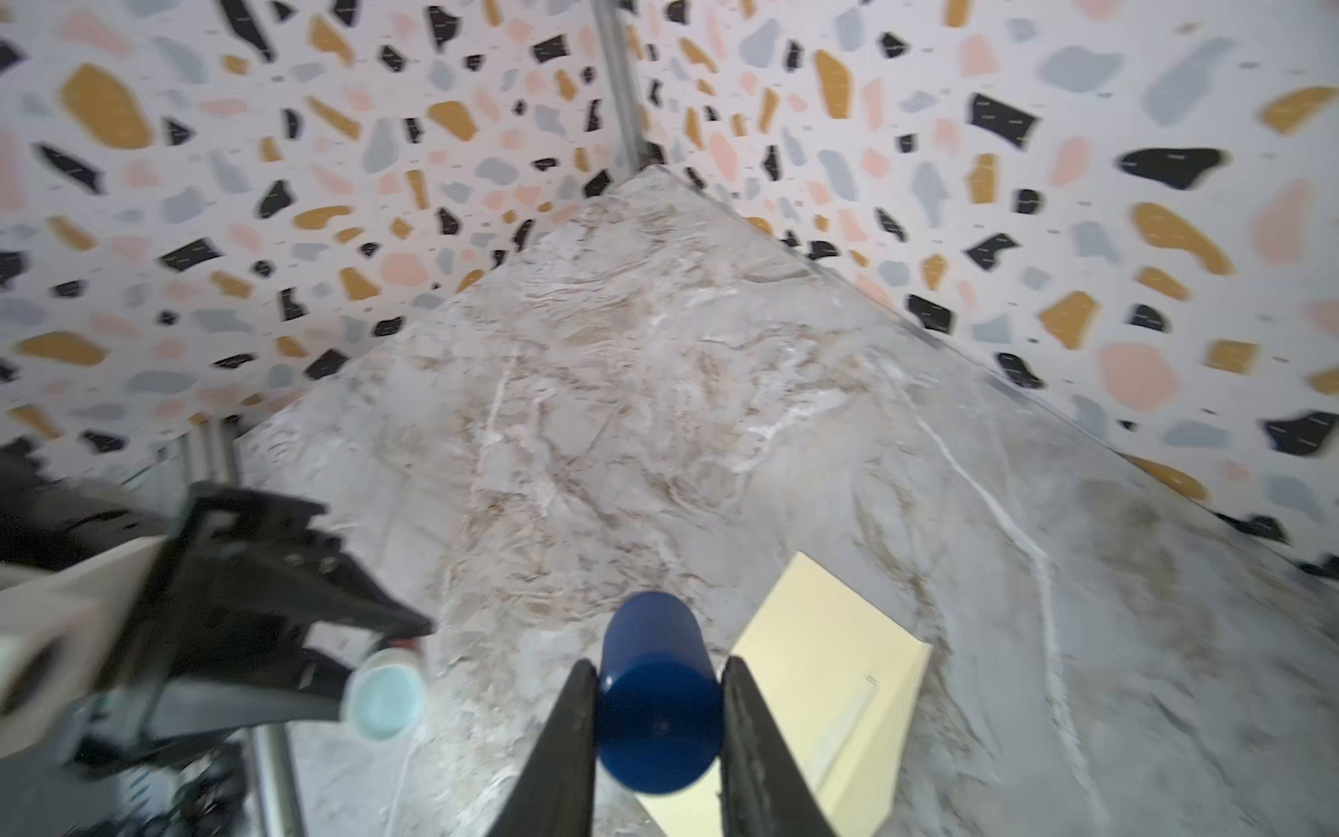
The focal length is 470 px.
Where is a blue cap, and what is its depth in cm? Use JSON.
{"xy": [656, 696], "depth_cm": 8.3}
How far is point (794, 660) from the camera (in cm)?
37.7
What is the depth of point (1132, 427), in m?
0.41
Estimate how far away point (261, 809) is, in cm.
39.3
